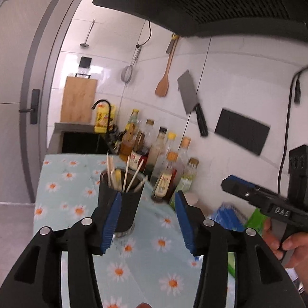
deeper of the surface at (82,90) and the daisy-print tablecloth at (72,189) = the surface at (82,90)
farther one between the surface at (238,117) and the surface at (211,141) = the surface at (211,141)
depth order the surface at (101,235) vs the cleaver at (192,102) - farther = the cleaver at (192,102)
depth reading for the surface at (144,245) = 347 mm
